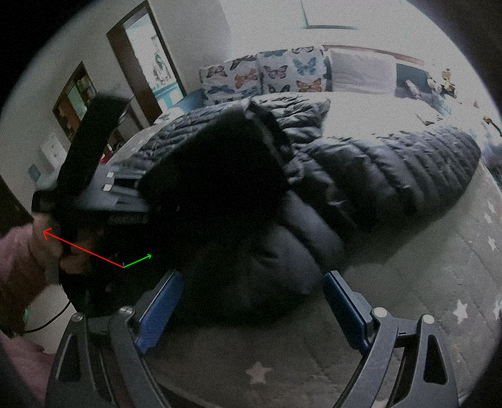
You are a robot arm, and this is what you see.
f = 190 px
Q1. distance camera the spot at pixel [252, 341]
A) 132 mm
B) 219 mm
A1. A

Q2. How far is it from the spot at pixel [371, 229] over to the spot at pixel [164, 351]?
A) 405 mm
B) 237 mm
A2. B

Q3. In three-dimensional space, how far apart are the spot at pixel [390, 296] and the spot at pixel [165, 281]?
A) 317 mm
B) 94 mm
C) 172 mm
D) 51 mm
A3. C

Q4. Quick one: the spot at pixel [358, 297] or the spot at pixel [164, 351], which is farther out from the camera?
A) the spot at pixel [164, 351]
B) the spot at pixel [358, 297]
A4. A

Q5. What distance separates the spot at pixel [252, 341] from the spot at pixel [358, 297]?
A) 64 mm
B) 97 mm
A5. B

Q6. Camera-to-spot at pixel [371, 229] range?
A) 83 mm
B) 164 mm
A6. B

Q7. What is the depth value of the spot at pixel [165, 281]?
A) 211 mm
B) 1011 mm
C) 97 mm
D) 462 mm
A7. C

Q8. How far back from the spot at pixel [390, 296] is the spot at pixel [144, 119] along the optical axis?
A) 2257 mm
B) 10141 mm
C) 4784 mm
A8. A

